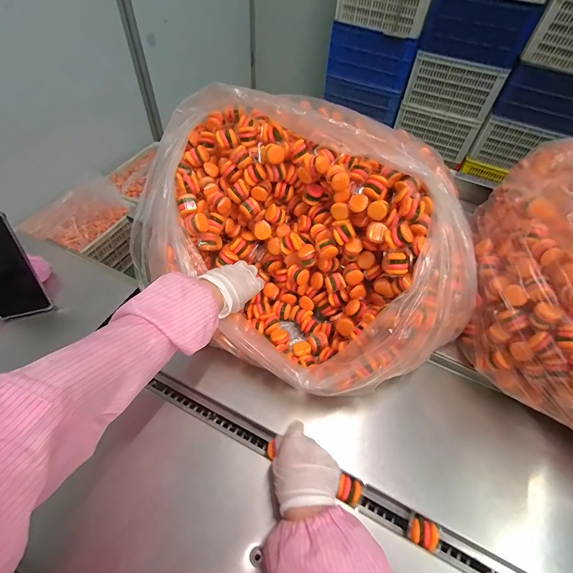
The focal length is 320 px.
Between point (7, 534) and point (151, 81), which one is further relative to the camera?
point (151, 81)

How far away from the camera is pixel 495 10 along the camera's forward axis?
4.743 feet

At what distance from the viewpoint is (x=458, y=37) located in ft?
5.148

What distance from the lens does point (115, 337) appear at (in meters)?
0.340

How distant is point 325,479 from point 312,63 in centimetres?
262.6

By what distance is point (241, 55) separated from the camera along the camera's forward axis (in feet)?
7.008

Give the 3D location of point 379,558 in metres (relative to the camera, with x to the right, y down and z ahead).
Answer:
(0.091, 0.266, 0.315)

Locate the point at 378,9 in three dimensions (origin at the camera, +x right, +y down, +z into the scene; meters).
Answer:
(0.463, -1.395, 1.621)

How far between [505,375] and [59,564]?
62.9 cm

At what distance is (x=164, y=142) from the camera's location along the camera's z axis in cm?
53.3

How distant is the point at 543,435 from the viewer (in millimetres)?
687

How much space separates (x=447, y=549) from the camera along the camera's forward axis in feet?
1.425

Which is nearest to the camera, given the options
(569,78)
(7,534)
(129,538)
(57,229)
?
(7,534)

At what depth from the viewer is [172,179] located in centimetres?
52.8

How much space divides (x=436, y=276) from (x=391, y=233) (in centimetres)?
8.6

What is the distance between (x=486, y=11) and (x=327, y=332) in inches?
71.45

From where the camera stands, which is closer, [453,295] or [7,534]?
[7,534]

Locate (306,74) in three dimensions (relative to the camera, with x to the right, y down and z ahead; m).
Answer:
(0.142, -1.539, 2.338)

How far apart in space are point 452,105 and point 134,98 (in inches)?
64.96

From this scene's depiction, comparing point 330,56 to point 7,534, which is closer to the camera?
point 7,534

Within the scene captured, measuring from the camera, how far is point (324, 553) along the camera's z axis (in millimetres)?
304

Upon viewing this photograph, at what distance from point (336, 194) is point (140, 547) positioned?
0.542m

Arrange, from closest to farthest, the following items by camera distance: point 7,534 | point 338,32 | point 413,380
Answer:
1. point 7,534
2. point 413,380
3. point 338,32
